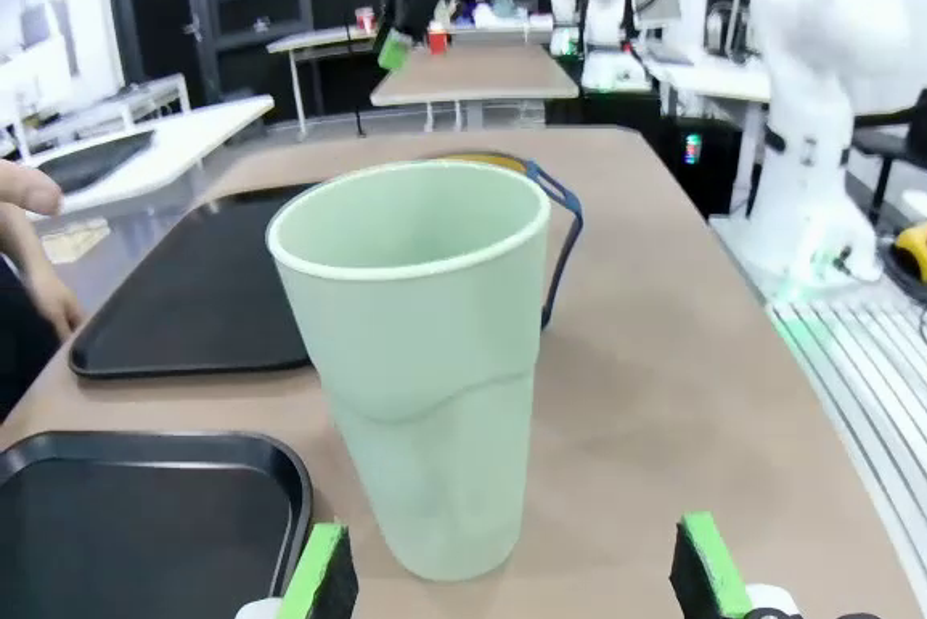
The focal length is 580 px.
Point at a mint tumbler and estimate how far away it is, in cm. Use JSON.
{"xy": [416, 364], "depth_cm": 15.8}
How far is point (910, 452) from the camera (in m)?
0.478
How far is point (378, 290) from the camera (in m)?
0.139
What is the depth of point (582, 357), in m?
0.371
